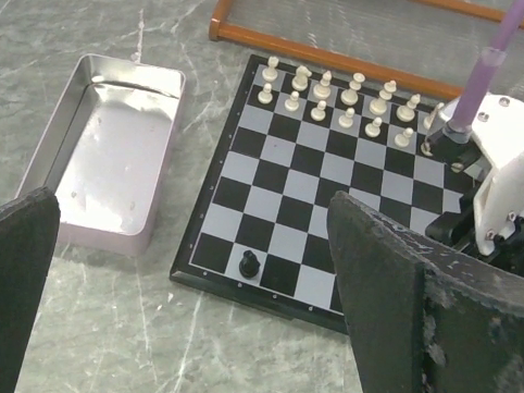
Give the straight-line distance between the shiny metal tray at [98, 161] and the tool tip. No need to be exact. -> 354 mm
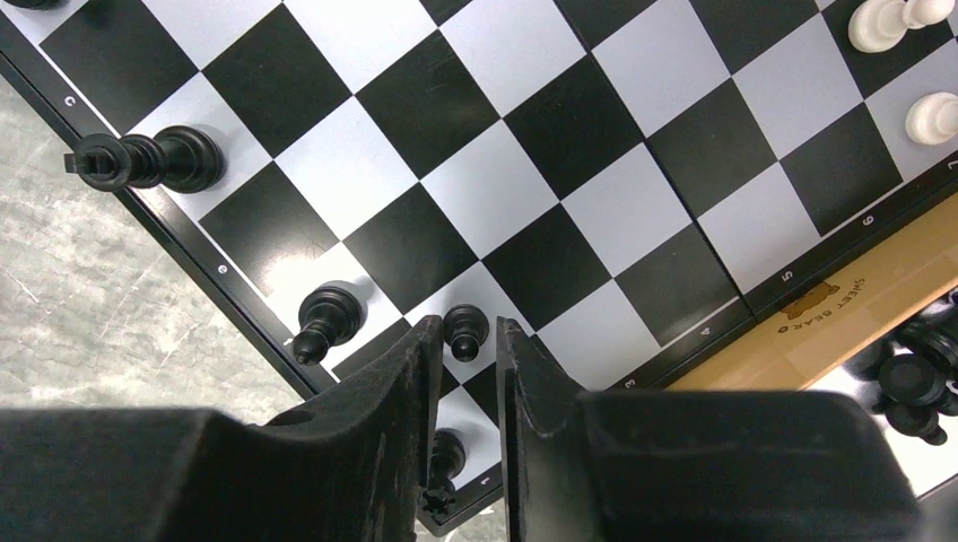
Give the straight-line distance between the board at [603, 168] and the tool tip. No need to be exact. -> 66 mm
